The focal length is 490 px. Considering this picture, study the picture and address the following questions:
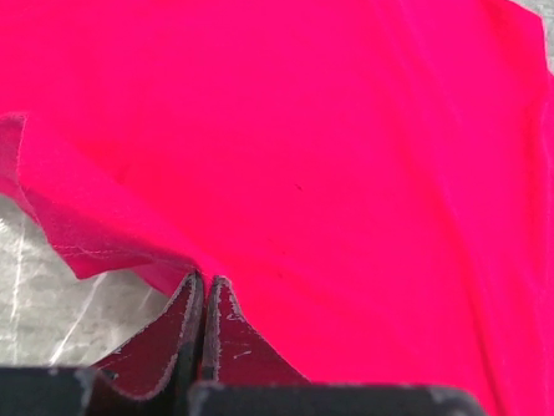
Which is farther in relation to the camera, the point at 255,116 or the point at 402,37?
the point at 402,37

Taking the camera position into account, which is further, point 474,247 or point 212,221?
point 474,247

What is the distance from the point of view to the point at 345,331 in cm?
33.9

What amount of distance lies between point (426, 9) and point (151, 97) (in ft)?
0.841

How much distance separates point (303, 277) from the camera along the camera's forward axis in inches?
13.30

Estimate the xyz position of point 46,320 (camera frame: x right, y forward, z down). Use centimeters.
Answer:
(-13.2, 26.5, 6.5)

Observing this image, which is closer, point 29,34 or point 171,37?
point 29,34

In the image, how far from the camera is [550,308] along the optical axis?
43.0cm

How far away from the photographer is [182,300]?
0.385 ft

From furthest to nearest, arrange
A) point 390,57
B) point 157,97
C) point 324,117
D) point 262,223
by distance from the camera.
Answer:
point 390,57, point 324,117, point 262,223, point 157,97

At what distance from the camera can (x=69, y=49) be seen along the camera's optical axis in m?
0.289

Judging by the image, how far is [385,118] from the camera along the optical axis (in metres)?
0.389

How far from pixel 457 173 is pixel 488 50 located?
4.90 inches

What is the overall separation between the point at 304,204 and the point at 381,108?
0.344 ft

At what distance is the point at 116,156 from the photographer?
29.2 cm

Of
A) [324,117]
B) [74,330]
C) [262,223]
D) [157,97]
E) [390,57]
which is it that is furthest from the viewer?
[390,57]

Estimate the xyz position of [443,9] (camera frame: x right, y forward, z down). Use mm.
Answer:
(141, 437, -169)

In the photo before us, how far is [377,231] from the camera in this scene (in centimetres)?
37.0

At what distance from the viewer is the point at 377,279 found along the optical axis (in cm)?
36.2

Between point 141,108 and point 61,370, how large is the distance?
0.290 metres

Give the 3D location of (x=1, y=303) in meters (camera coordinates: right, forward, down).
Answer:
(-0.154, 0.257, 0.053)

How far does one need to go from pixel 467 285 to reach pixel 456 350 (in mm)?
52

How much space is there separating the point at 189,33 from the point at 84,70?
0.078m
